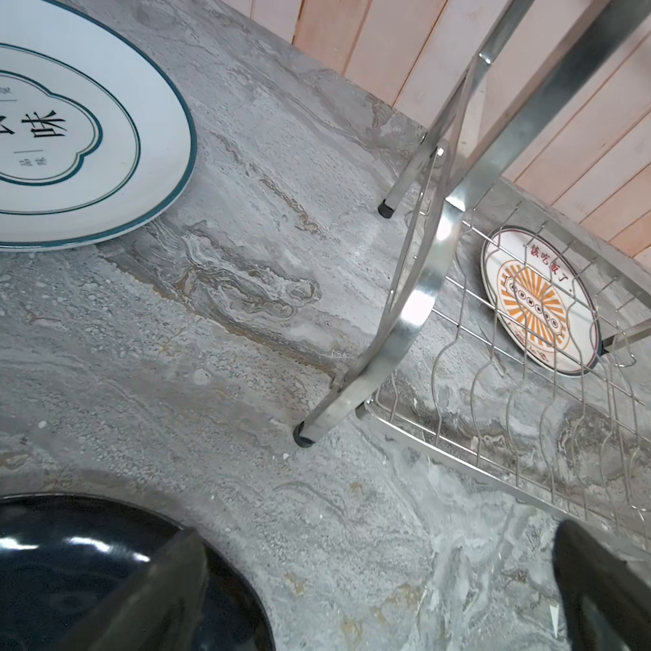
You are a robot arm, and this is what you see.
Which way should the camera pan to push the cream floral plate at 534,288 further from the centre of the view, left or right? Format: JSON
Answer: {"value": "left"}
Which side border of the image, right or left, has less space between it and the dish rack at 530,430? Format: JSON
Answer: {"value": "right"}
